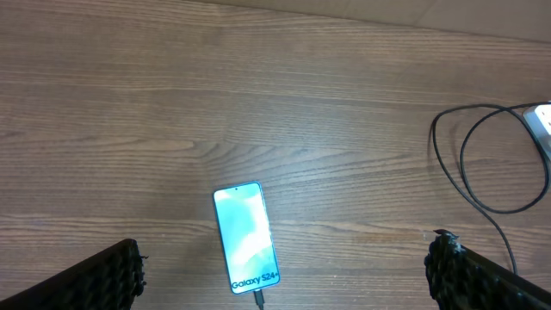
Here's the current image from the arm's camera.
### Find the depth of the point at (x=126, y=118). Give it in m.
approximately 0.443 m

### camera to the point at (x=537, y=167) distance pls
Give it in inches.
approximately 20.8 in

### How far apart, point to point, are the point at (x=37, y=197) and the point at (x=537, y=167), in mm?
approximately 858 mm

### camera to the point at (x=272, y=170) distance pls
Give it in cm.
approximately 45.9 cm

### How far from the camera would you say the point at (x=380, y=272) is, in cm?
approximately 45.3 cm

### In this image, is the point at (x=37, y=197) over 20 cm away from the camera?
yes

